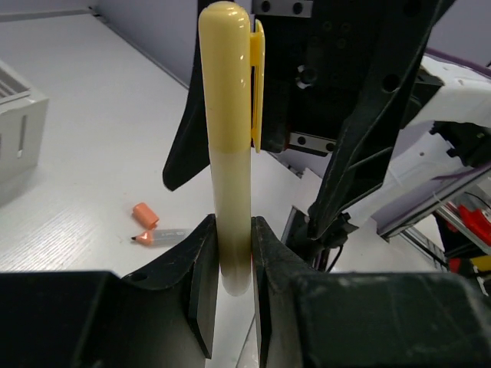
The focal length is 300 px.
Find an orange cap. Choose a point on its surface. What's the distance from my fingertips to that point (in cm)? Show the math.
Where the fingertips would meet: at (235, 221), depth: about 14.9 cm
Orange cap: at (146, 216), depth: about 46.9 cm
Ahead = object depth - fingertip depth = 46.9 - 14.9 = 32.0 cm
Right of the fingertips: about -15.3 cm
Down from the fingertips: about 2.8 cm
Distance = sqrt(ahead^2 + right^2 + down^2) = sqrt(32.0^2 + (-15.3)^2 + 2.8^2) = 35.6 cm
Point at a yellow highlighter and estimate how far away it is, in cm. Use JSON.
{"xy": [232, 49], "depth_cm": 8.2}
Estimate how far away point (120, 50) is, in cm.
73.0
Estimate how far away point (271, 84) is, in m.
0.190
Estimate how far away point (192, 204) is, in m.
0.558
